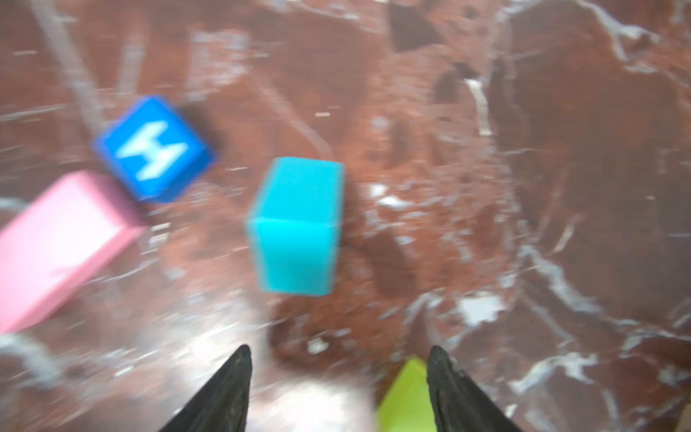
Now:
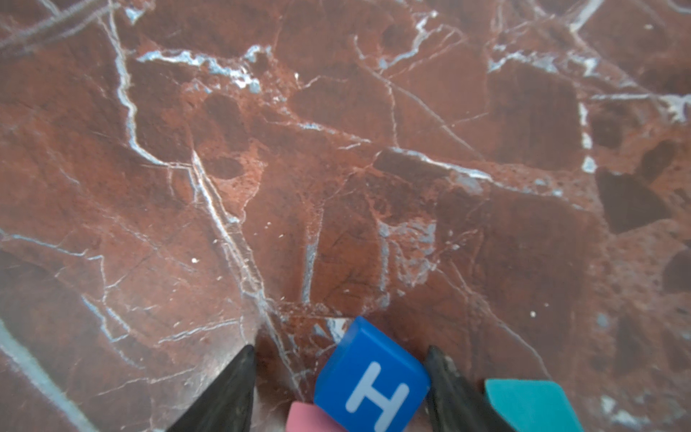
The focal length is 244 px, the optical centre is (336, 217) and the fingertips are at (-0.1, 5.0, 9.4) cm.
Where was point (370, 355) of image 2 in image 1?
[152, 118]
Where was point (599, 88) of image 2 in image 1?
out of view
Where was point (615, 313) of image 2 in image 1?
[390, 117]
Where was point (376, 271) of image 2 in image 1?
[191, 71]
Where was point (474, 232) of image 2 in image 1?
[280, 43]
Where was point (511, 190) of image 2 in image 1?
[313, 11]
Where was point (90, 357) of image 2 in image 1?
out of view
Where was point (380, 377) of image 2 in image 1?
[158, 134]
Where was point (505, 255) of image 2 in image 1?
[304, 65]
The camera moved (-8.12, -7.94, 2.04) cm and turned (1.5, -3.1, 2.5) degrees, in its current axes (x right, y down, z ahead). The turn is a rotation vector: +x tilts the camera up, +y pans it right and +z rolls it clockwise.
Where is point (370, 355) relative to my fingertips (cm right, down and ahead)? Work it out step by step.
Same point in image 1: (152, 118)
Lens distortion: small
Corrected for the turn = (152, 118) rotated by (-1.5, 3.1, -2.5) degrees = (170, 136)
Disparity in y = 136 - 355 = -219 px
Pixels from centre = 136 - 217 = -81 px
Depth = (focal length * move down - pixels from centre * move ahead) / disparity = (244 * (-7.94) - (-81) * 2.04) / (-219) = (-1937.36 - (-165.24)) / (-219) = -1772.12 / (-219) = 8.1 cm
Right of the camera ≈ 1.1 cm
Down from the camera ≈ 4.3 cm
From the fingertips = (right, down, depth) - fingertips = (1.1, 4.3, 8.1) - (-0.1, 5.0, 9.4) = (1.2, -0.7, -1.3) cm
Between the fingers? maybe
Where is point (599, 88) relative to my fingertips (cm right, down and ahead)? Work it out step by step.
Same point in image 1: out of view, so can't triangulate
Depth ≈ 10.2 cm
Right of the camera ≈ 11.0 cm
Down from the camera ≈ -5.1 cm
From the fingertips = (right, down, depth) - fingertips = (11.0, -5.1, 10.2) - (-0.1, 5.0, 9.4) = (11.1, -10.1, 0.8) cm
Between the fingers? no
